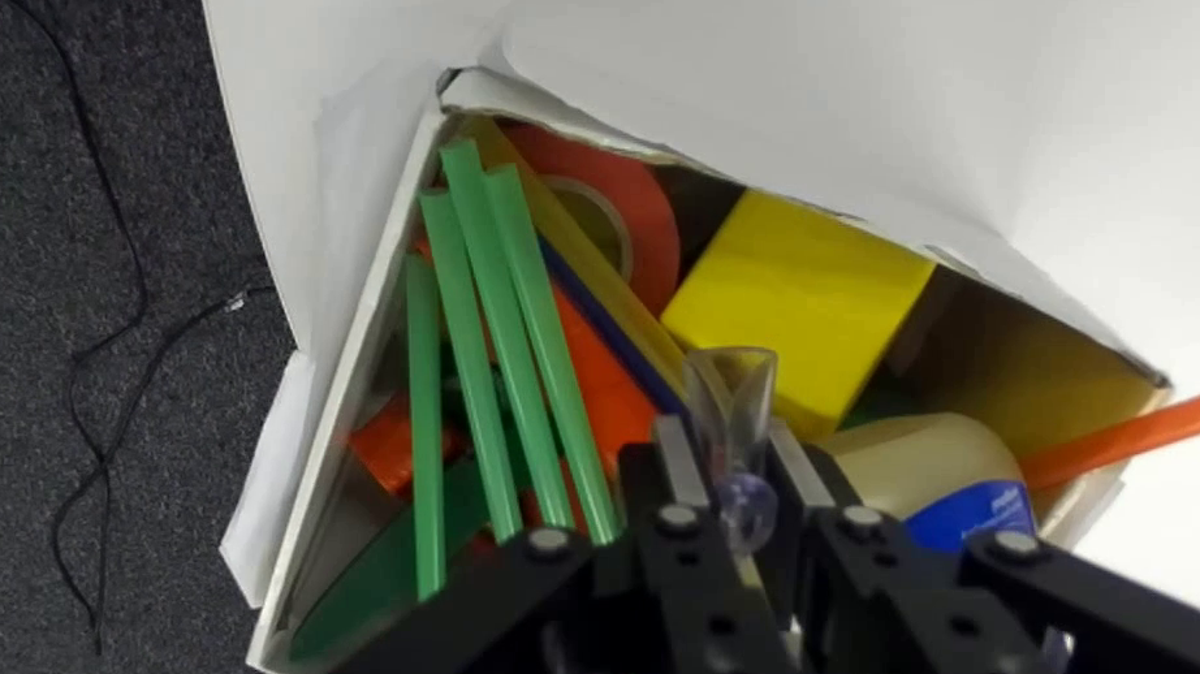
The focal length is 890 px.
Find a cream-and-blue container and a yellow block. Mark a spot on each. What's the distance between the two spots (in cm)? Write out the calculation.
Cream-and-blue container: pixel (914, 459), depth ~ 19.9 cm
Yellow block: pixel (797, 294), depth ~ 21.6 cm
Gap across the image ~ 4.4 cm
Depth gap = 21.6 - 19.9 = 1.7 cm
Total distance = sqrt(gap across the image**2 + depth gap**2) = sqrt(4.4**2 + 1.7**2) = 4.7 cm
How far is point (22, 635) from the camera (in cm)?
144.9
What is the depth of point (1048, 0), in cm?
25.1
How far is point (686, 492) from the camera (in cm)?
13.9
